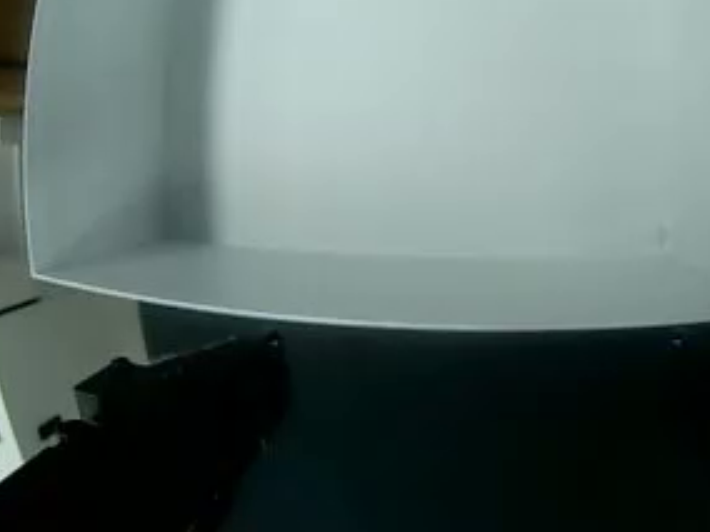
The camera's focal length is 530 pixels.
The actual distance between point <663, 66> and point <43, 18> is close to 0.387 m.
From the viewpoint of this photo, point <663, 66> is 0.286 m away.
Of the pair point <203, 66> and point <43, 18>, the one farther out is point <203, 66>.
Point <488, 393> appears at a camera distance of 0.361 m.
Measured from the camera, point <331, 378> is 0.384 m away.
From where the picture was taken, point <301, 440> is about 0.403 m away.
